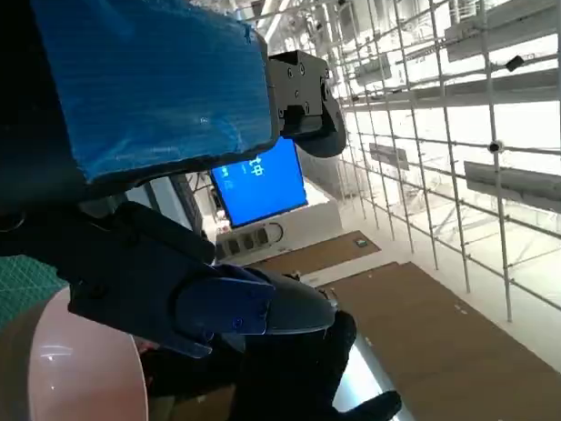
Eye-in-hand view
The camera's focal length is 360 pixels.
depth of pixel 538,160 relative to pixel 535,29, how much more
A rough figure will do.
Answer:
0.4 meters
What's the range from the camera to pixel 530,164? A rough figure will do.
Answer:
2.8 meters
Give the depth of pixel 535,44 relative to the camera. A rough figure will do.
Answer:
2.4 meters
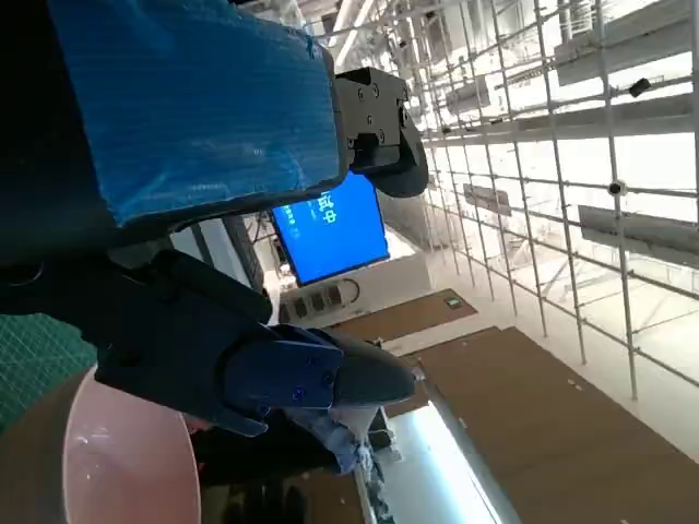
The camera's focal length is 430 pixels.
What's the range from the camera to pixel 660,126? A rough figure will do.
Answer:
2.5 meters
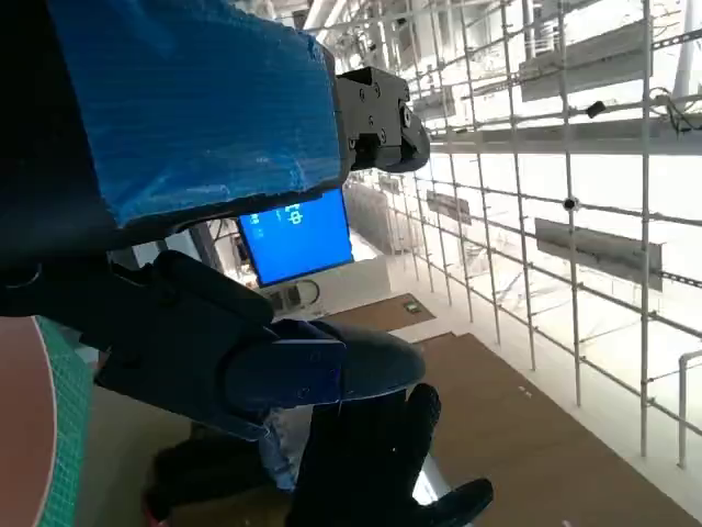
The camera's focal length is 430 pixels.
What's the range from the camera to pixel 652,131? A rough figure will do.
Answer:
2.3 meters
